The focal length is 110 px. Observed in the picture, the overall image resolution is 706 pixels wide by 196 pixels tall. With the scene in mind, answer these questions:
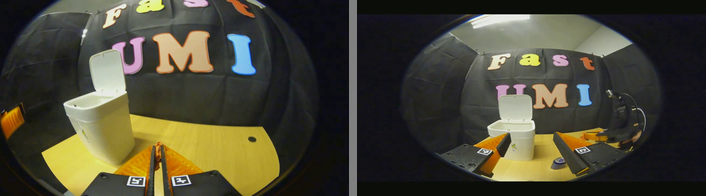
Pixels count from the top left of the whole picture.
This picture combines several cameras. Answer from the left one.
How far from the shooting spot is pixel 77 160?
9.90 inches

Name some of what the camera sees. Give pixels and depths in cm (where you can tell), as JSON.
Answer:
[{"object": "desk", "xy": [212, 152], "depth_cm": 38.2}, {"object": "crumpled paper", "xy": [157, 144]}]

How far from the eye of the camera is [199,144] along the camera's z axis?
1.450 feet

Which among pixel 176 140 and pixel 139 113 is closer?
pixel 176 140

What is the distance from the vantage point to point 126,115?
0.34m

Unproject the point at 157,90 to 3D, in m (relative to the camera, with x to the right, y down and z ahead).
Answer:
(-0.109, -0.058, 0.702)

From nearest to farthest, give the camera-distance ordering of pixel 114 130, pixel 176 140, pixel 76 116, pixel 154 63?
1. pixel 76 116
2. pixel 114 130
3. pixel 176 140
4. pixel 154 63

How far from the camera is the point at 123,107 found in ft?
1.06

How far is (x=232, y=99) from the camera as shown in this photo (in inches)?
23.52

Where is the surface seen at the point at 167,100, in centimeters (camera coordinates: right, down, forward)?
(-4.7, 1.3, 70.2)

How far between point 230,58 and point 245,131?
1.547 feet

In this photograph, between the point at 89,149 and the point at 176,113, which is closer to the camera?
the point at 89,149

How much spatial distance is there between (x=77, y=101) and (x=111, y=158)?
278 millimetres

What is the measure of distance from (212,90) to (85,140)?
67.1 cm

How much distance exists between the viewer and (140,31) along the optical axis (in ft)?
2.07

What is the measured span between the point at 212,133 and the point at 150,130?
1.083 feet

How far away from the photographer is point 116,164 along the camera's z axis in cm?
29.0

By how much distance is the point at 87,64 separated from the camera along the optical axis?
0.77m
